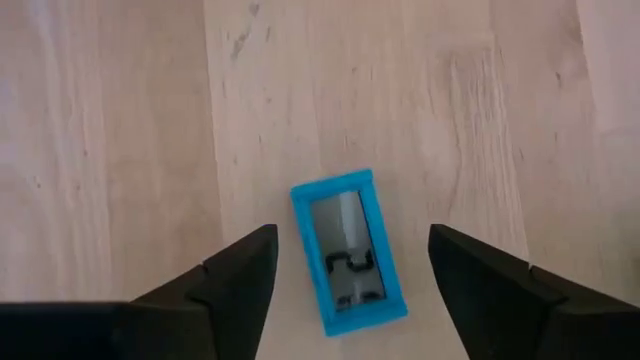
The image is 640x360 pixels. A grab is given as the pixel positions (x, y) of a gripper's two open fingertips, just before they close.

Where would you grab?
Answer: [[281, 265], [406, 231]]

